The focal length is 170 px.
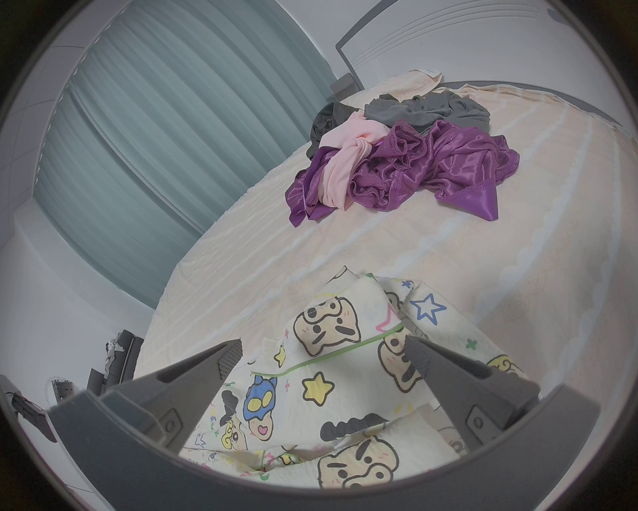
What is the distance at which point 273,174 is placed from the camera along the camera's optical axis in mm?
847

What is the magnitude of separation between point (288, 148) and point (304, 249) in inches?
52.17

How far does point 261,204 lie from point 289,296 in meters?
0.489

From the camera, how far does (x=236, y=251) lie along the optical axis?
0.446m

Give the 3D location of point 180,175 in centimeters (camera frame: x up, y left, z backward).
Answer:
(66.2, 114.1, -110.7)

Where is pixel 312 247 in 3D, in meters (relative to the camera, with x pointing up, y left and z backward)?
(0.013, 0.009, -0.256)

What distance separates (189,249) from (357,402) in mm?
1932

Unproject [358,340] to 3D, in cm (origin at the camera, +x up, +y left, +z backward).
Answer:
(-5.9, -2.8, -11.2)

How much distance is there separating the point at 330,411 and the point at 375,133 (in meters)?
0.330

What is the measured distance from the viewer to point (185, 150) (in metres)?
1.011

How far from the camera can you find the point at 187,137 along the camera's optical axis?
3.165 ft

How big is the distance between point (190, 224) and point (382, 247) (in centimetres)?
174.3

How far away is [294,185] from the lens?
357 millimetres

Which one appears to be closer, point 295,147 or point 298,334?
point 298,334

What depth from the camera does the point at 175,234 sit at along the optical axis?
53.42 inches

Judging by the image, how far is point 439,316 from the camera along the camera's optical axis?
0.109m

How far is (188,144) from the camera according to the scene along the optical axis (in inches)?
39.25

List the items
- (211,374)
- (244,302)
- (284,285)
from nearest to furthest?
(211,374)
(284,285)
(244,302)

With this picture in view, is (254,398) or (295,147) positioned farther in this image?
(295,147)

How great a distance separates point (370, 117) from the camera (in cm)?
26.5

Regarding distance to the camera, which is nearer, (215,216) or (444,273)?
(444,273)

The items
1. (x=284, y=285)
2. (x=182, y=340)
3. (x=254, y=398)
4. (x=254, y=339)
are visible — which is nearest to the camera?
(x=254, y=398)

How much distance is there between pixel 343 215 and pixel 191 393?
0.262m
